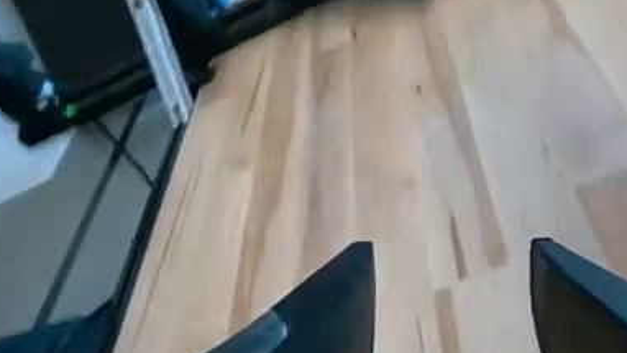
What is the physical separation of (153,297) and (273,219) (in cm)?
10.3

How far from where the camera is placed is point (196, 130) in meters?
0.546

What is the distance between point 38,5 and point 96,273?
51.14 inches

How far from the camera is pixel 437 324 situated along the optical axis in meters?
0.260

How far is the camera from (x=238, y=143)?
48.5cm

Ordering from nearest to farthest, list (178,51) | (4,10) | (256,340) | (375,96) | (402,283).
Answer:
(256,340) < (402,283) < (375,96) < (178,51) < (4,10)

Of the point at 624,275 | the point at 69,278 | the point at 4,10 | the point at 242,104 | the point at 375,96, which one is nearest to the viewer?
the point at 624,275

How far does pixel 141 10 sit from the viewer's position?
582 mm

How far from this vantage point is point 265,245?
374 mm

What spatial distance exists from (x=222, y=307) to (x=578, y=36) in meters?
0.298

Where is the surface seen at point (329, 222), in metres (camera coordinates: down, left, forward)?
(0.030, -0.012, 0.353)

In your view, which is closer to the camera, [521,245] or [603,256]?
[603,256]

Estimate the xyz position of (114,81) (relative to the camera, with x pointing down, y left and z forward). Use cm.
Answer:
(-12.0, 24.5, 71.7)

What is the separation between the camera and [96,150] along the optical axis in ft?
8.887

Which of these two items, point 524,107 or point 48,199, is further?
point 48,199

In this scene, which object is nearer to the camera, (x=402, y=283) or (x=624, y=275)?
(x=624, y=275)

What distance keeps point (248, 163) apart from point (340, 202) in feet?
0.398

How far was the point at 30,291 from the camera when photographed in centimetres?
211.6

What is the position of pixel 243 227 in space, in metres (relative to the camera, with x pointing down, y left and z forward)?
(0.037, 0.048, 0.400)

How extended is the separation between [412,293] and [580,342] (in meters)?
0.210

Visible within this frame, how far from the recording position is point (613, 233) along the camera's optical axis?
9.31 inches

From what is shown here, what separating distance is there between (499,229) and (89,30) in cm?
261.9

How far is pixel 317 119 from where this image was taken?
0.444 metres
